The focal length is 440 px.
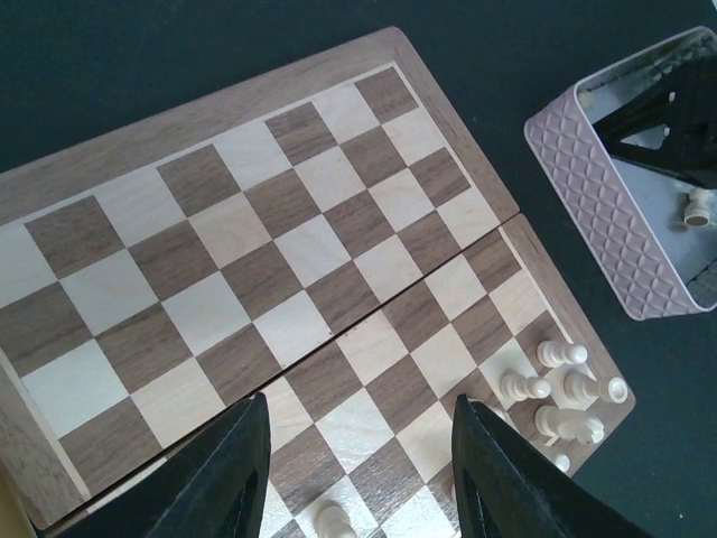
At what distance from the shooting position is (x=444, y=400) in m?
0.235

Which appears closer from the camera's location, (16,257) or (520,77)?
(16,257)

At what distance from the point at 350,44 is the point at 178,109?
0.110m

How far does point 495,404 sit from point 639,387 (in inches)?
5.47

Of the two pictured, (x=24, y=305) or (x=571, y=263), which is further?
(x=571, y=263)

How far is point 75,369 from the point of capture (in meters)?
0.187

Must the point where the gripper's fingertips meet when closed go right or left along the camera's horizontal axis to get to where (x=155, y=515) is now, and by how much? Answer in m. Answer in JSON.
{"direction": "left", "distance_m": 0.025}

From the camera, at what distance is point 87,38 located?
241 millimetres

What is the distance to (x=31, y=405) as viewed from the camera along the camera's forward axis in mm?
179

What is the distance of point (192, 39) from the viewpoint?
0.850ft

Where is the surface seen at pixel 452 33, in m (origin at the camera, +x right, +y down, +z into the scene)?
(0.068, -0.176, 0.322)

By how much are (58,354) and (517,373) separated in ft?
0.746

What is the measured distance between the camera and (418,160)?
0.855 feet

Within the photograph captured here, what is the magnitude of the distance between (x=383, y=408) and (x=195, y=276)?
11.4cm

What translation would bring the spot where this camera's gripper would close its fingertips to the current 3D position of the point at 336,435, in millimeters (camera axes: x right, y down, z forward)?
(-12, 47, 119)

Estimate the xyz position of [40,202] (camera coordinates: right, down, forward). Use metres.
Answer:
(-0.144, -0.031, 0.196)

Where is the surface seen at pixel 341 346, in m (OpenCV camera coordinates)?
(-0.010, 0.038, 0.224)

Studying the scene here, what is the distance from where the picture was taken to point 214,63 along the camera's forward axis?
0.853ft

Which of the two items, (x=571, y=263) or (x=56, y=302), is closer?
(x=56, y=302)

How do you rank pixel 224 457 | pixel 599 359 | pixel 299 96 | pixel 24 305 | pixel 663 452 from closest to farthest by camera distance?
pixel 224 457 < pixel 24 305 < pixel 299 96 < pixel 599 359 < pixel 663 452

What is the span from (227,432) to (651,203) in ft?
1.249

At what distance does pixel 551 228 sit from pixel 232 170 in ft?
0.727

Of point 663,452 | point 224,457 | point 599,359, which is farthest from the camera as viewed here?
point 663,452

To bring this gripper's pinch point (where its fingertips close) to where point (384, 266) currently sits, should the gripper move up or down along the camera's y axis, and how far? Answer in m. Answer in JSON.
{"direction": "up", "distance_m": 0.036}

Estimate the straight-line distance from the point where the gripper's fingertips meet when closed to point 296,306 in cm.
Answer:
13.0

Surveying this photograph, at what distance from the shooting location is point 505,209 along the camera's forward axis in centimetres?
27.3

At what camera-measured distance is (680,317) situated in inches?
13.21
